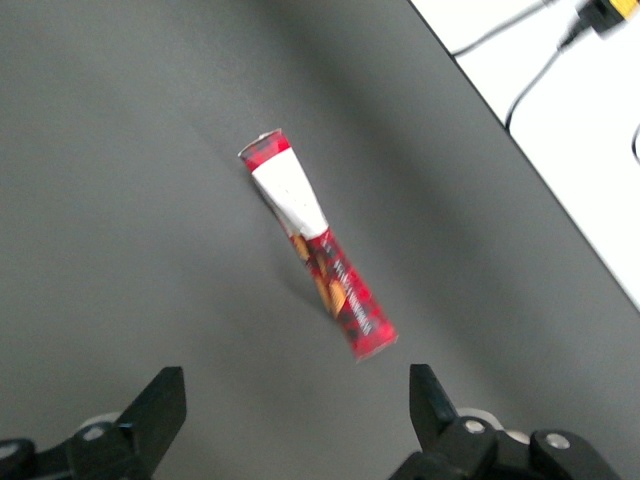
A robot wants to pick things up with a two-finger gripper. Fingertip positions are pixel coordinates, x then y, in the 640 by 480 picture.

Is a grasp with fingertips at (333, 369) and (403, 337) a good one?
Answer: No

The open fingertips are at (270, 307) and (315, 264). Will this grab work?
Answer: No

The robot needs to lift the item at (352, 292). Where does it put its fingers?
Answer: [[296, 258], [342, 231]]

